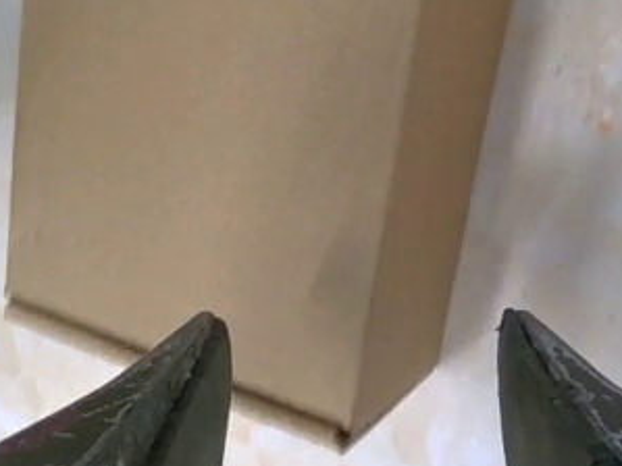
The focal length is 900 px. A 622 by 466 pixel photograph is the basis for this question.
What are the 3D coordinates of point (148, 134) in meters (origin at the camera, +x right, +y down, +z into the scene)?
(-0.032, -0.020, 0.184)

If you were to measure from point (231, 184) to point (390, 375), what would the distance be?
0.052 m

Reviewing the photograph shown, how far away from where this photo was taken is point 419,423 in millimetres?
226

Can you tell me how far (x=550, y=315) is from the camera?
20.4cm

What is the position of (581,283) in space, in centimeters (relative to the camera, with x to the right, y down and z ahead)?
(6.1, 1.2, 19.9)

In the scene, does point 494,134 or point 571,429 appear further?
point 494,134

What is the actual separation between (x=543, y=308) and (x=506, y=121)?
44 mm

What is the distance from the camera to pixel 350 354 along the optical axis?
0.561ft

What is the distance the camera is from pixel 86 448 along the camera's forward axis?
3.52 inches

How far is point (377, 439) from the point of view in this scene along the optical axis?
0.233m

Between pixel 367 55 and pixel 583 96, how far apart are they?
59 millimetres

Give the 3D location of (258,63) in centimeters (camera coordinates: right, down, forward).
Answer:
(-0.9, -3.2, 16.9)

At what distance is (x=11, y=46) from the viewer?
0.268m

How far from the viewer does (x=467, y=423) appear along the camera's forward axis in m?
0.220

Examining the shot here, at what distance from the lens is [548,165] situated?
19.8 cm

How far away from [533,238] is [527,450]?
90 mm

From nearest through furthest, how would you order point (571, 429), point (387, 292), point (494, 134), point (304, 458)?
1. point (571, 429)
2. point (387, 292)
3. point (494, 134)
4. point (304, 458)

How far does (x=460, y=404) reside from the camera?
0.720ft

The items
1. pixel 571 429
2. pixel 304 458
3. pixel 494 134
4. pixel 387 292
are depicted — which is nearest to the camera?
pixel 571 429

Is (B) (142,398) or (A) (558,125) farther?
(A) (558,125)

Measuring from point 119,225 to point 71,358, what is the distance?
0.101 m

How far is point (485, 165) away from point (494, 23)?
3.3cm
